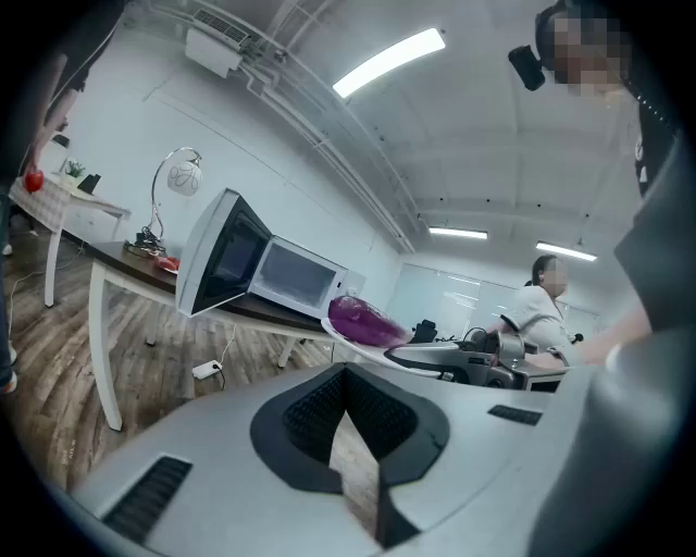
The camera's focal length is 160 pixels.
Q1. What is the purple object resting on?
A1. A white plate

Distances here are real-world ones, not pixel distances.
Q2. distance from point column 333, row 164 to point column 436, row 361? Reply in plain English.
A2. Going straight from point column 333, row 164 to point column 436, row 361 covers 3.08 meters.

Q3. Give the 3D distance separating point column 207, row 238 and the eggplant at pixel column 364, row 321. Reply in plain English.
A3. The Euclidean distance from point column 207, row 238 to the eggplant at pixel column 364, row 321 measures 0.29 meters.

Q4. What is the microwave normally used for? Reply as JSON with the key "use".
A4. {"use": "heating food"}

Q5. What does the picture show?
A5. A wide-angle view past a gripper shows a room with a wooden floor, an open microwave on a table, a purple eggplant on a white plate, a lamp and a few people.

